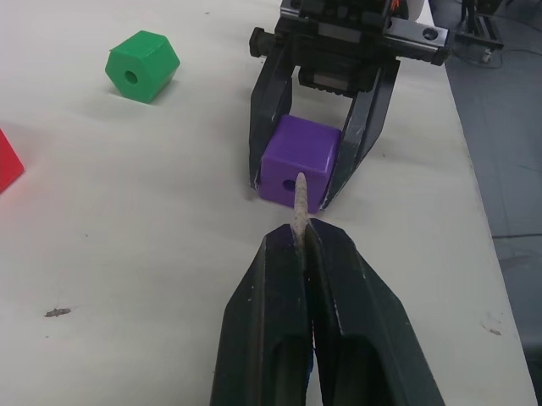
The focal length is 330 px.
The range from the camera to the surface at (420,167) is 19 cm.
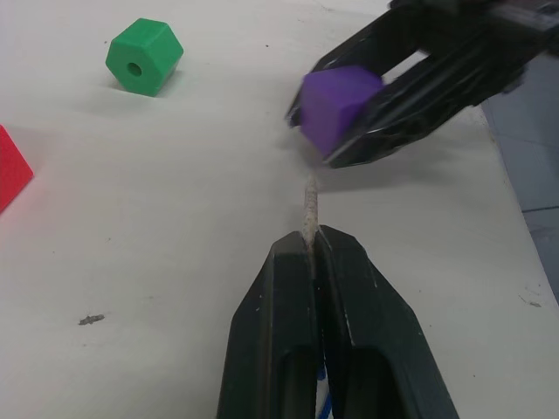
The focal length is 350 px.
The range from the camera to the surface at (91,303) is 12 cm.
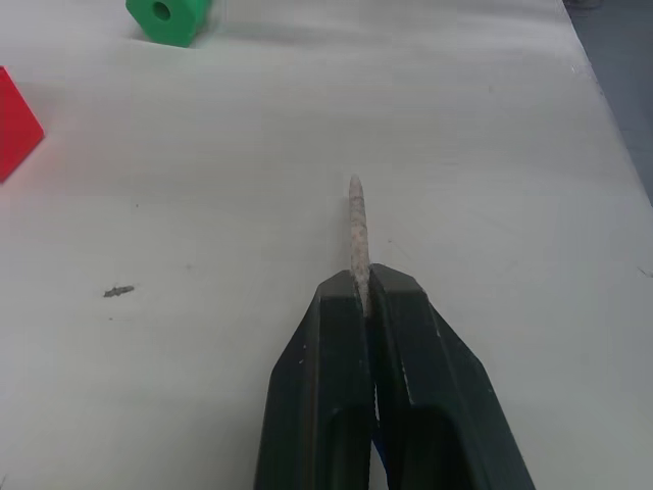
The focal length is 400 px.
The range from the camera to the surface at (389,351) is 7 cm.
